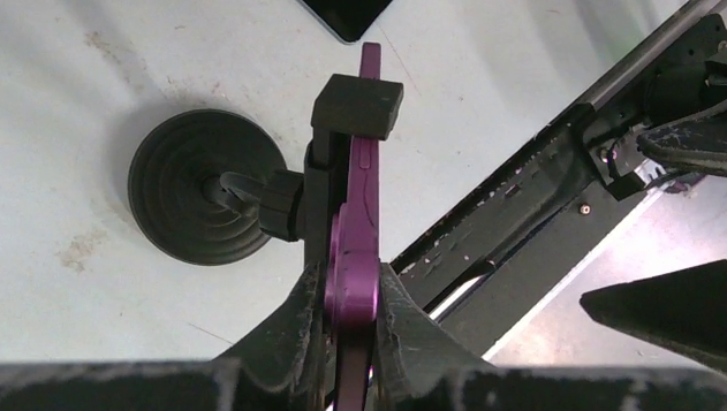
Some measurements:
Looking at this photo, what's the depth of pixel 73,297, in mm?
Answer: Its depth is about 349mm.
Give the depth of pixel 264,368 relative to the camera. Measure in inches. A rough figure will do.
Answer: Maybe 3in.
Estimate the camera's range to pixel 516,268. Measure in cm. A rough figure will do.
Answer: Around 46cm.
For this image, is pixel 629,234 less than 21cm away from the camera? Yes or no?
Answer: no
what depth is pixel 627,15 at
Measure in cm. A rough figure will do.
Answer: The camera is 46cm from pixel 627,15.
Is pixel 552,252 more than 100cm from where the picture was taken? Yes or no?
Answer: no
